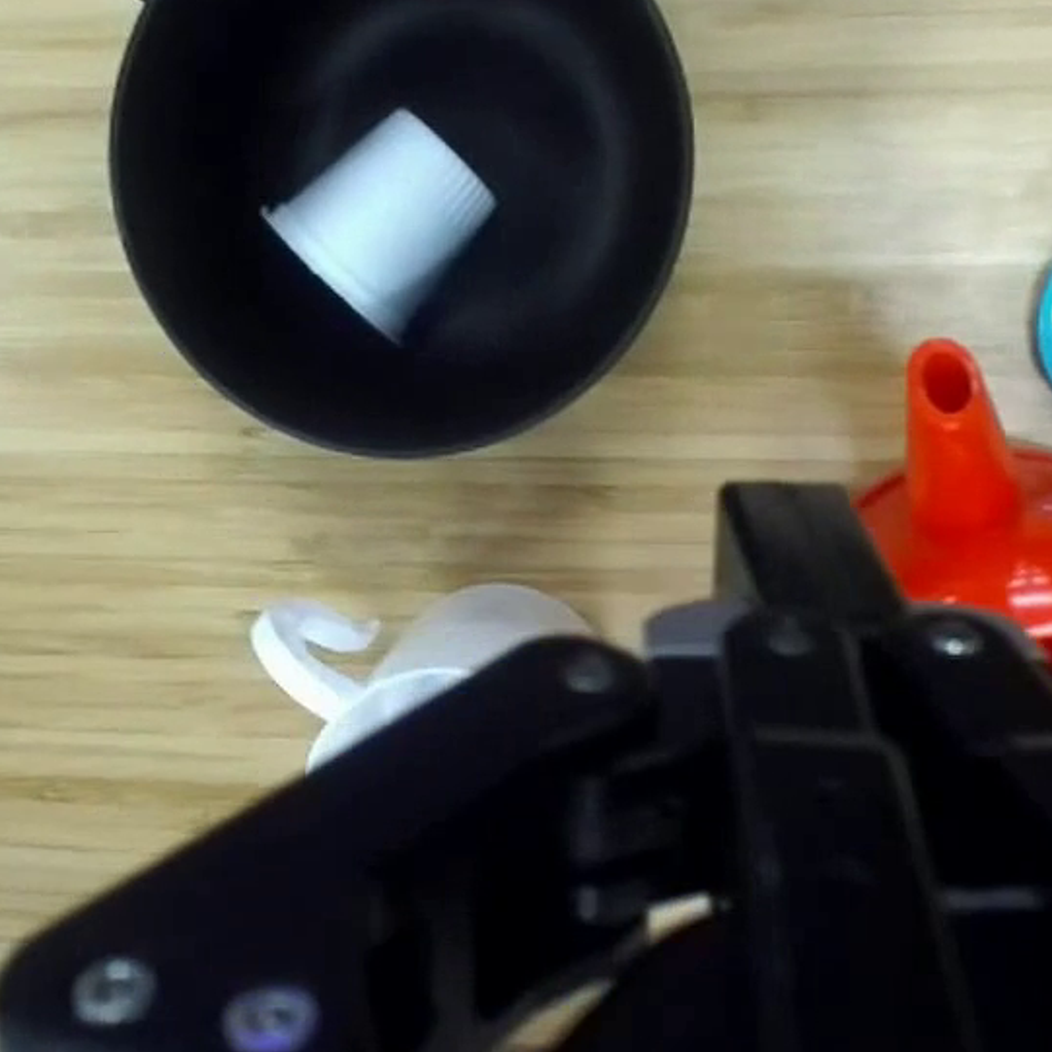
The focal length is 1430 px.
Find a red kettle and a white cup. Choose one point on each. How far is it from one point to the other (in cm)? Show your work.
Red kettle: at (1010, 527), depth ≈ 31.8 cm
White cup: at (378, 226), depth ≈ 35.4 cm
Gap in the image plane ≈ 16.2 cm
Depth gap = 35.4 − 31.8 = 3.6 cm
Total distance = √(gap in the image plane² + depth gap²) = √(16.2² + 3.6²) = 16.6 cm
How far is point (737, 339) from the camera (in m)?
0.390
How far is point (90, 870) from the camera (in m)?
0.440
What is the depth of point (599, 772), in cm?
11.5
